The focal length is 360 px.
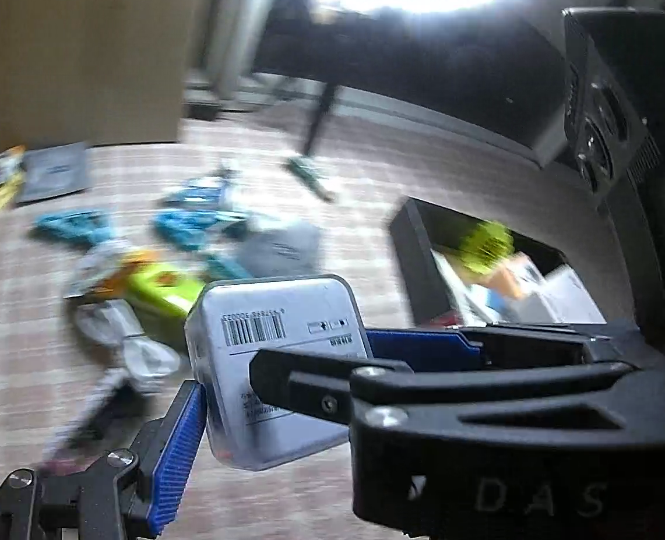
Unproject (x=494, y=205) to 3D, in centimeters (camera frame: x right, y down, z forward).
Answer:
(27.0, -10.7, 54.8)

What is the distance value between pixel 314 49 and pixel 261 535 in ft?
1.828

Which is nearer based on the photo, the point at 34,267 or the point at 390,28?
the point at 34,267

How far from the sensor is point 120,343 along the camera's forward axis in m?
0.187

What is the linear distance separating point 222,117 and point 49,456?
15.26 inches

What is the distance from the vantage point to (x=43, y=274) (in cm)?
20.0

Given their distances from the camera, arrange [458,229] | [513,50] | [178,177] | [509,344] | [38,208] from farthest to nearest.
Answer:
1. [513,50]
2. [458,229]
3. [178,177]
4. [38,208]
5. [509,344]

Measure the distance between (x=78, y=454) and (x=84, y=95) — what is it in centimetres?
28.8

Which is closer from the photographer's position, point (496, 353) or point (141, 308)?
point (496, 353)

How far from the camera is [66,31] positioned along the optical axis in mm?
182

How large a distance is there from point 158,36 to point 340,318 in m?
0.285

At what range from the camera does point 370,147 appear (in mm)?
480

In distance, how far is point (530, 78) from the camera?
24.16 inches

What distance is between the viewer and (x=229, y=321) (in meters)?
0.104

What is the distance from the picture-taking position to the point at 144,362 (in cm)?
18.7

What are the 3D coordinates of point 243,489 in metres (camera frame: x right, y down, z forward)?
(-0.050, 0.133, 0.184)

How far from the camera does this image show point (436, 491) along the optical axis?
48mm

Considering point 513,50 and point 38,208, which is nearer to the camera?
point 38,208

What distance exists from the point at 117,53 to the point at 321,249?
0.258 metres

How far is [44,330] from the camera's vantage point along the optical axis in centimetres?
18.0

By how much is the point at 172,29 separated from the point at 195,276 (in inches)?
8.59

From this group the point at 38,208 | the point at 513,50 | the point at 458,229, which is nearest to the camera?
the point at 38,208

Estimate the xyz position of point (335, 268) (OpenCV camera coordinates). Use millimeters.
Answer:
(3, -2, 321)
